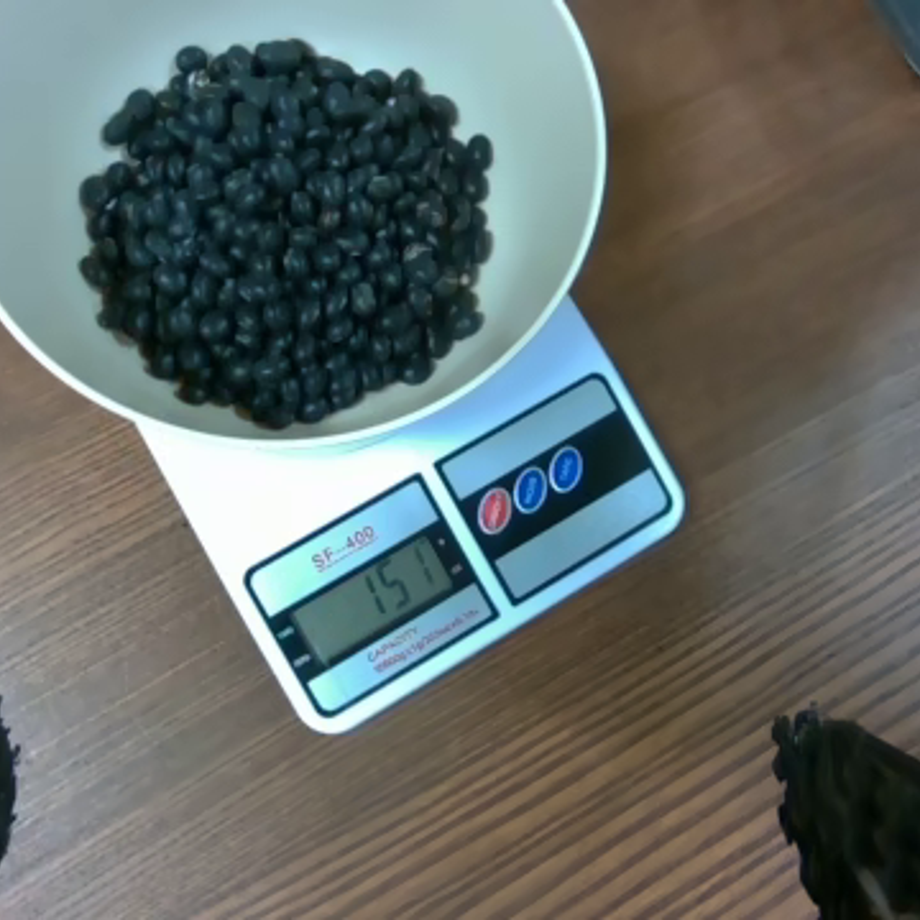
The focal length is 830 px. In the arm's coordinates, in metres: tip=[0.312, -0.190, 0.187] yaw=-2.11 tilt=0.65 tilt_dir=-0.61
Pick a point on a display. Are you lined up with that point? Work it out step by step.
Display: pixel (374, 594)
Spot straight below the gripper: (383, 667)
Gap right in the picture ≈ -0.003 m
Gap up in the picture ≈ 0.024 m
Picture right, in the arm's axes = (cos(yaw), sin(yaw)) = (cos(-2.11), sin(-2.11)) = (-0.513, -0.858)
Picture up, in the arm's axes = (-sin(yaw), cos(yaw)) = (0.858, -0.513)
Move = gap right × picture right + gap up × picture up = -0.003 × (-0.513, -0.858) + 0.024 × (0.858, -0.513) = (0.022, -0.010) m
Goal = tip + move = (0.312, -0.190) + (0.022, -0.010) = (0.334, -0.200) m
Distance to move = √(0.022² + (-0.010)²) = 0.024 m
Lined up (within 0.02 m)? 0.024 ≥ 0.02, so no
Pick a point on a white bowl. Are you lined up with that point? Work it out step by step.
White bowl: pixel (548, 129)
Spot straight below the gripper: (383, 667)
Gap right in the picture ≈ 0.045 m
Gap up in the picture ≈ 0.156 m
Picture right, in the arm's axes = (cos(yaw), sin(yaw)) = (cos(-2.11), sin(-2.11)) = (-0.513, -0.858)
Picture up, in the arm's axes = (-sin(yaw), cos(yaw)) = (0.858, -0.513)
Move = gap right × picture right + gap up × picture up = 0.045 × (-0.513, -0.858) + 0.156 × (0.858, -0.513) = (0.111, -0.119) m
Goal = tip + move = (0.312, -0.190) + (0.111, -0.119) = (0.423, -0.309) m
Distance to move = √(0.111² + (-0.119)²) = 0.163 m
Lined up (within 0.02 m)? 0.163 ≥ 0.02, so no
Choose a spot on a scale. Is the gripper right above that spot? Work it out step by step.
Scale: pixel (466, 553)
Spot straight below the gripper: (383, 667)
Gap right in the picture ≈ 0.028 m
Gap up in the picture ≈ 0.038 m
Picture right, in the arm's axes = (cos(yaw), sin(yaw)) = (cos(-2.11), sin(-2.11)) = (-0.513, -0.858)
Picture up, in the arm's axes = (-sin(yaw), cos(yaw)) = (0.858, -0.513)
Move = gap right × picture right + gap up × picture up = 0.028 × (-0.513, -0.858) + 0.038 × (0.858, -0.513) = (0.018, -0.044) m
Goal = tip + move = (0.312, -0.190) + (0.018, -0.044) = (0.330, -0.234) m
Distance to move = √(0.018² + (-0.044)²) = 0.048 m
Lined up (within 0.02 m)? 0.048 ≥ 0.02, so no
